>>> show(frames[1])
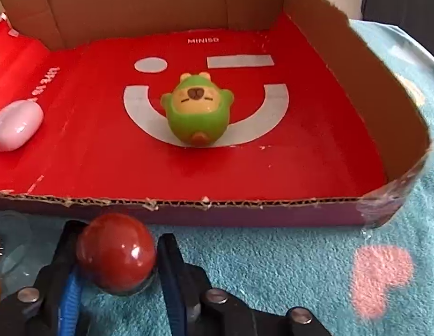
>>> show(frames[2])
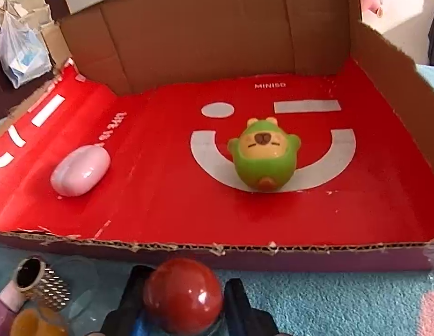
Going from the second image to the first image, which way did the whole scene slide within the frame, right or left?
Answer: Left.
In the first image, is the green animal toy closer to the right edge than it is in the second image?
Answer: No.
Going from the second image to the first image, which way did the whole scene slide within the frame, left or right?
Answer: Left.
